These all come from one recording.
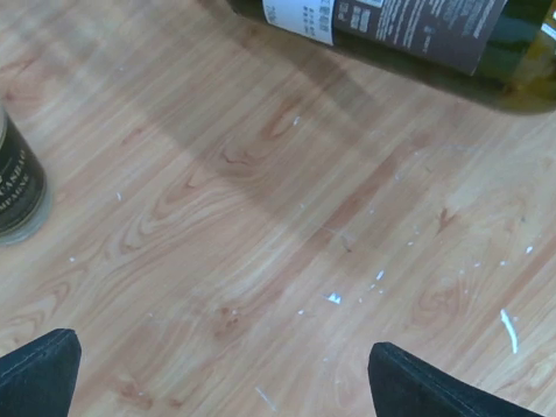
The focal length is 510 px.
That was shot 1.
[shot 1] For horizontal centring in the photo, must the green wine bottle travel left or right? left
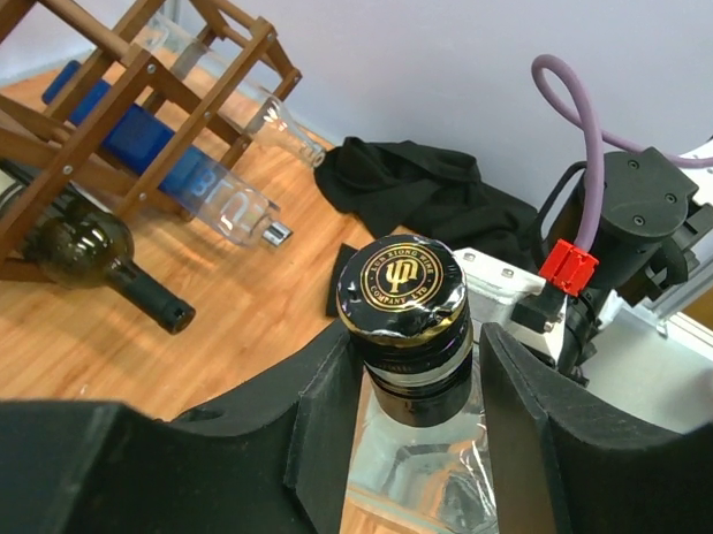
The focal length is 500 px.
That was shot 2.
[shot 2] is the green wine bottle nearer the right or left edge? left
